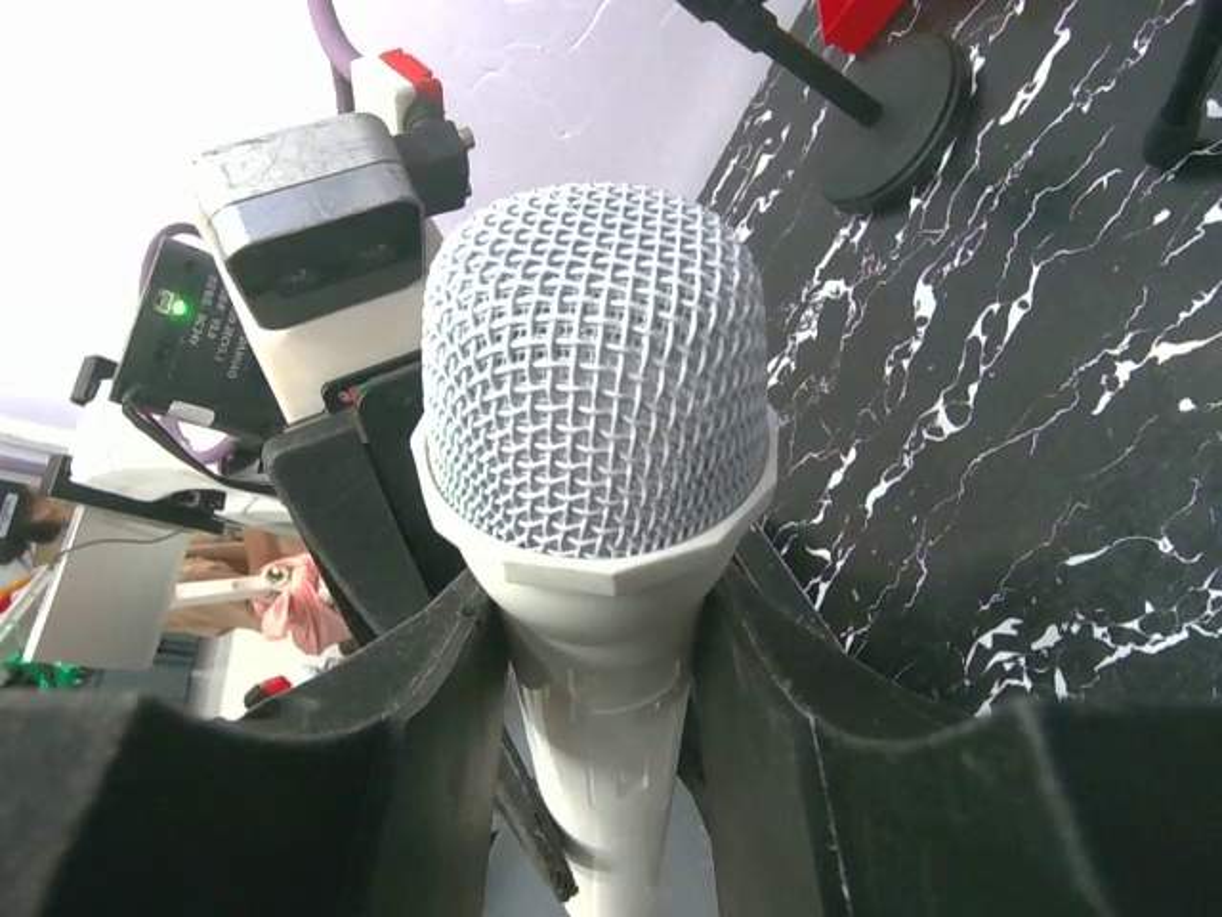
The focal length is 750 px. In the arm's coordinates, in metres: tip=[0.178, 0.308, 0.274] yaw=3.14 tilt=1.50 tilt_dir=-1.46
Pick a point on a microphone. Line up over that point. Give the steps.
Microphone: at (596, 434)
Spot straight below the gripper: (1218, 729)
Gap right in the image ≈ 0.061 m, ignoring height (the point only appears left of the landing spot because of the viewpoint)
Gap up in the image ≈ -0.019 m, ignoring height (the point only appears above the landing spot because of the viewpoint)
Image right, in the arm's axes = (cos(yaw), sin(yaw)) = (cos(3.14), sin(3.14)) = (-1.000, 0.002)
Image up, in the arm's axes = (-sin(yaw), cos(yaw)) = (-0.002, -1.000)
Move = gap right · image right + gap up · image up = 0.061 · (-1.000, 0.002) + (-0.019) · (-0.002, -1.000) = (-0.061, 0.019) m
New position = tip + move = (0.178, 0.308) + (-0.061, 0.019) = (0.117, 0.327) m
Distance to move = √((-0.061)² + 0.019²) = 0.064 m
Already lined up (within 0.02 m)? 0.064 ≥ 0.02, so no
